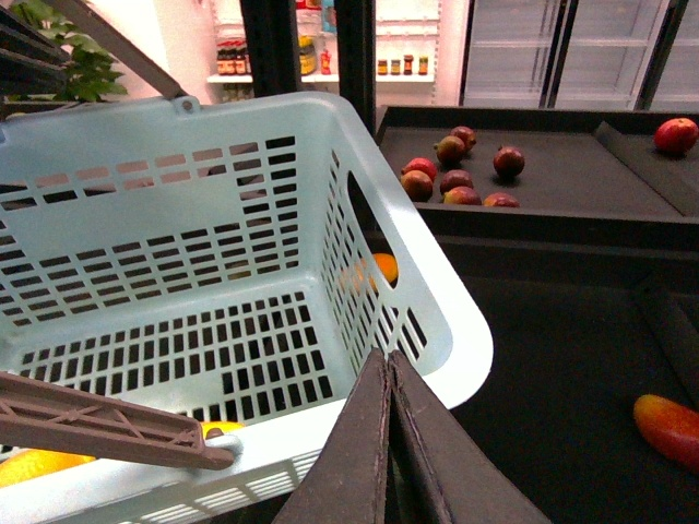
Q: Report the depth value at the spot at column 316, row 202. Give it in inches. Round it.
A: Approx. 16 in
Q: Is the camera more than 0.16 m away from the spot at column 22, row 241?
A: Yes
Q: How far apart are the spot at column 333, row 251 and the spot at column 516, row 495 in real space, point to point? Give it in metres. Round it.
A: Approx. 0.33 m
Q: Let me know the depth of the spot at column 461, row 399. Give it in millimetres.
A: Approx. 170 mm
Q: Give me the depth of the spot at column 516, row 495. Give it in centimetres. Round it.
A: Approx. 6 cm
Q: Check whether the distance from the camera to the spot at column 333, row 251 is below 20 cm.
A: No
